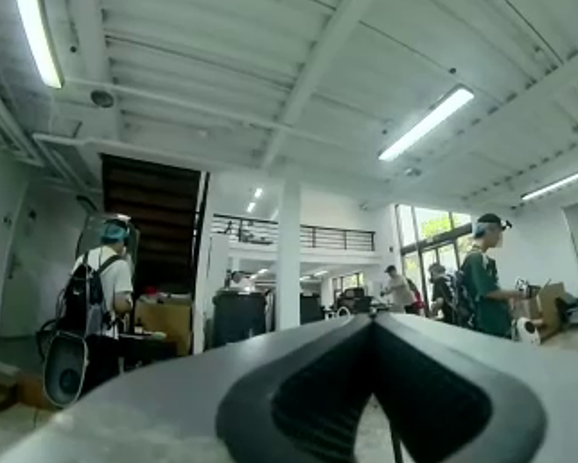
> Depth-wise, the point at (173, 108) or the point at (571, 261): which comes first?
Of the point at (173, 108) and the point at (571, 261), the camera is closer to the point at (173, 108).
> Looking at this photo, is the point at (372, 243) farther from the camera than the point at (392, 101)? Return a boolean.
true
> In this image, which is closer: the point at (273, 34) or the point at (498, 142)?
When the point at (273, 34) and the point at (498, 142) are compared by distance to the camera, the closer is the point at (273, 34).
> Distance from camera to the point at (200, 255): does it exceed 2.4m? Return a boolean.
true
